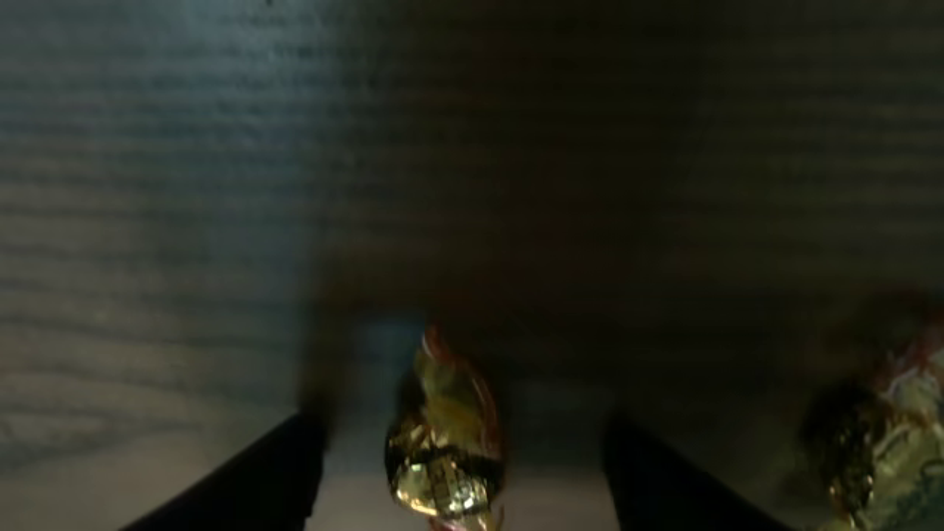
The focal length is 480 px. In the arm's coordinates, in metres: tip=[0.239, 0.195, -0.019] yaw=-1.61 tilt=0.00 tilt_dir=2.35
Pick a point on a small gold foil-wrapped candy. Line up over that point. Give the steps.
Small gold foil-wrapped candy: at (444, 459)
Spot straight below the gripper: (470, 418)
Offset right in the picture ≈ -0.003 m
Offset up in the picture ≈ 0.009 m, after correcting for the viewing angle (in raw pixels, the point is below the landing spot)
Picture right, in the arm's axes = (cos(yaw), sin(yaw)) = (cos(-1.61), sin(-1.61)) = (-0.039, -0.999)
Picture up, in the arm's axes = (-sin(yaw), cos(yaw)) = (0.999, -0.039)
Move = offset right · picture right + offset up · picture up = -0.003 · (-0.039, -0.999) + 0.009 · (0.999, -0.039) = (0.009, 0.003) m
Target = tip + move = (0.239, 0.195) + (0.009, 0.003) = (0.248, 0.198) m
Length of the move = √(0.009² + 0.003²) = 0.009 m
Lined up to begin with (within 0.02 m)? 0.009 < 0.02, so yes
